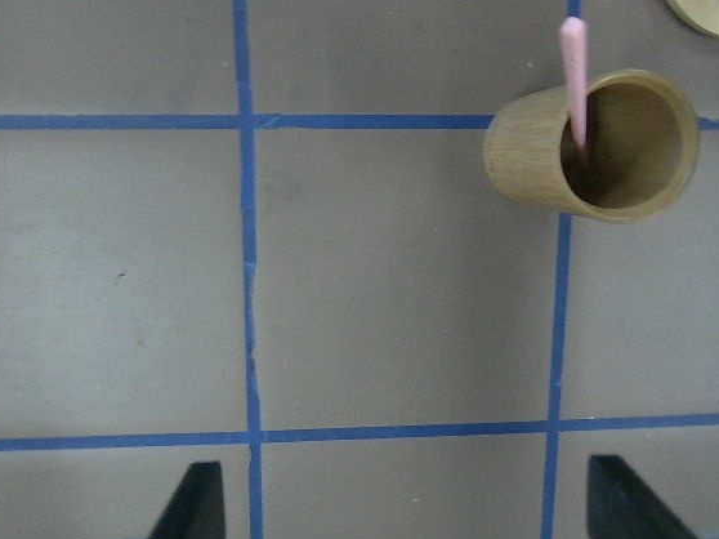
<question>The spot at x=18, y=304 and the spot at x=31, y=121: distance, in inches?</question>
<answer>5.2 in</answer>
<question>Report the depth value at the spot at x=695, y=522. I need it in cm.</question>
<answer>51.9 cm</answer>
